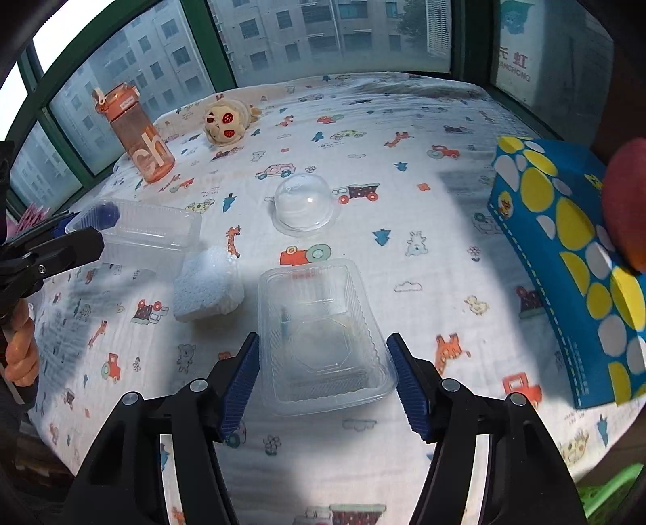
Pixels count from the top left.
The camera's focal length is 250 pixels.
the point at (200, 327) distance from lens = 197 mm.
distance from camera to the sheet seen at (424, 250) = 198 mm.
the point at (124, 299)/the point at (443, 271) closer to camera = The point at (443, 271).
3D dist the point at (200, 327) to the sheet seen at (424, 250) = 206 mm.
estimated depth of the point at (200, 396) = 67 mm.
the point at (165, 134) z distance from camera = 484 mm.
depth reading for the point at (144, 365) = 185 mm.
